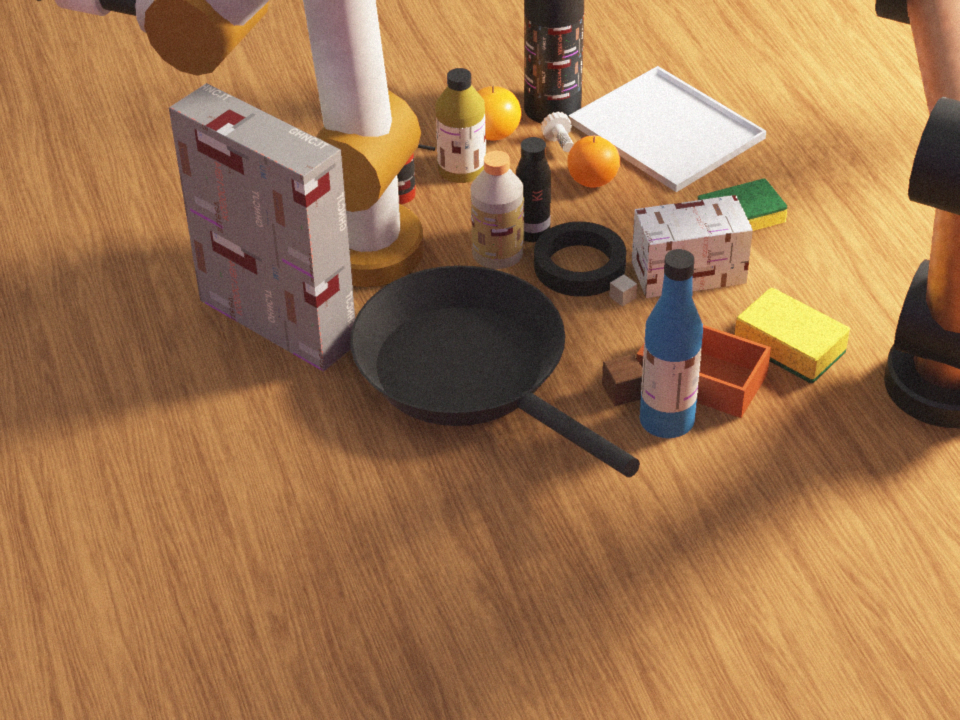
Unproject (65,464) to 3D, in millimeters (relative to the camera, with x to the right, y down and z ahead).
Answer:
(-446, 112, 1975)

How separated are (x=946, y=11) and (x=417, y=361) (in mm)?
686

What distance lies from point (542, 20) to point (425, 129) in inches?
8.67

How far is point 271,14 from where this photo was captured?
259.6 cm

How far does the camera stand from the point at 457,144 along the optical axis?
2.27 m

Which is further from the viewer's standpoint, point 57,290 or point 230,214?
point 57,290

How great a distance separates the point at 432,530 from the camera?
1900 millimetres

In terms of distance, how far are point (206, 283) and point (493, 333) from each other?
1.111ft

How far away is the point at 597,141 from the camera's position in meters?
2.27

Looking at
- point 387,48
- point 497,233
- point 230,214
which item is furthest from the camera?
point 387,48

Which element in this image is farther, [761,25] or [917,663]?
[761,25]

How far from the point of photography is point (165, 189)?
231.4 centimetres

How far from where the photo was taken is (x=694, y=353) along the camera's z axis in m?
1.91

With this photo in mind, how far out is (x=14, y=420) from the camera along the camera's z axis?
2.02 m

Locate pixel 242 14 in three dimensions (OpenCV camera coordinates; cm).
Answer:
(-26.1, -37.9, 201.5)

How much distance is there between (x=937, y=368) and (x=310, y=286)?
0.68m

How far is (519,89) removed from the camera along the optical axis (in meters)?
2.46
